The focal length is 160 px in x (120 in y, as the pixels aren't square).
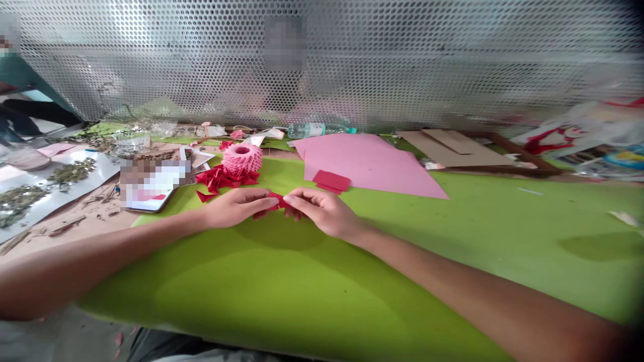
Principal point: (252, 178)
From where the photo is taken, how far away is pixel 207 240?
24.7 cm

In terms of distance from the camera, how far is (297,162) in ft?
1.371

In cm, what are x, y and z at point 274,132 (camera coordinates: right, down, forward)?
(7.3, -20.5, 53.5)

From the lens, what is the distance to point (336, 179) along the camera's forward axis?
1.220 ft

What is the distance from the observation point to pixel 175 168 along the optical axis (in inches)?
13.91

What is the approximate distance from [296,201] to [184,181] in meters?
0.256

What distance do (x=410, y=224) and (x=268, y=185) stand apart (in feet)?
0.890

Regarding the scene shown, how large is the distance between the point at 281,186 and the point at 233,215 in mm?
171

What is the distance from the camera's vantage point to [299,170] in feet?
1.296

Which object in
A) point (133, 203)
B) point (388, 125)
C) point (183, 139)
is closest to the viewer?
point (133, 203)

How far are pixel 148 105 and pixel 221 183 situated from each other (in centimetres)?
84.0

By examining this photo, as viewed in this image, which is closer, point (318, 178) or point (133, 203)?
point (133, 203)

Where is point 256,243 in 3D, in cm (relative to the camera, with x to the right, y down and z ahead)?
(0.7, 13.5, 24.9)

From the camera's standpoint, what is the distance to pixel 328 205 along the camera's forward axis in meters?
0.225

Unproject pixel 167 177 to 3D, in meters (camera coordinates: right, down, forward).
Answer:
(-0.182, -0.004, 0.344)

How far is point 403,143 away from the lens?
1.673 ft

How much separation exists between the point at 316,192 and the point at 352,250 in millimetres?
128

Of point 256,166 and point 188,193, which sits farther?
point 256,166

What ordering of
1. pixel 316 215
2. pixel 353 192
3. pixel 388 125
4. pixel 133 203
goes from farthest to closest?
pixel 388 125, pixel 353 192, pixel 133 203, pixel 316 215

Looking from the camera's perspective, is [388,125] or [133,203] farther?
[388,125]

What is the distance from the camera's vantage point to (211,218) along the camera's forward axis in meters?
0.216

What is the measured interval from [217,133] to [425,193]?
0.574 m

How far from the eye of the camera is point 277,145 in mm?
495
